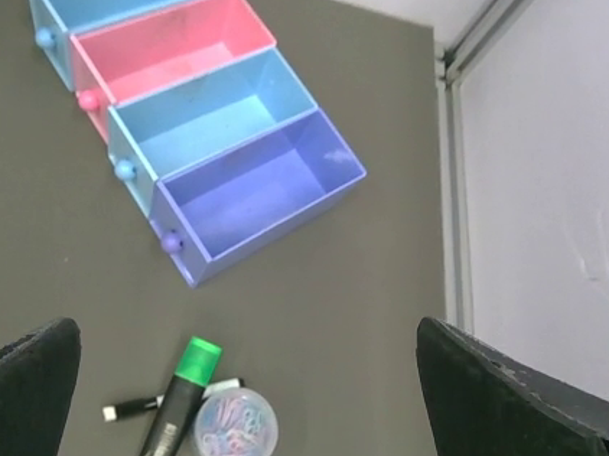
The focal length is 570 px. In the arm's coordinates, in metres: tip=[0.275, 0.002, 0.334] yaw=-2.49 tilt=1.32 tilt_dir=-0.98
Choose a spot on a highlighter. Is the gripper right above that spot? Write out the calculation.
Highlighter: pixel (172, 420)
Spot straight below the gripper: (152, 448)
Offset right in the image ≈ 0.012 m
Offset up in the image ≈ 0.020 m
Image right, in the arm's axes = (cos(yaw), sin(yaw)) = (cos(-2.49), sin(-2.49)) = (-0.795, -0.606)
Image up, in the arm's axes = (-sin(yaw), cos(yaw)) = (0.606, -0.795)
Move = offset right * image right + offset up * image up = 0.012 * (-0.795, -0.606) + 0.020 * (0.606, -0.795) = (0.003, -0.023) m
Target = tip + move = (0.275, 0.002) + (0.003, -0.023) = (0.278, -0.021) m
Length of the move = sqrt(0.003^2 + (-0.023)^2) = 0.023 m
Lined up (within 0.02 m)? 0.023 >= 0.02, so no
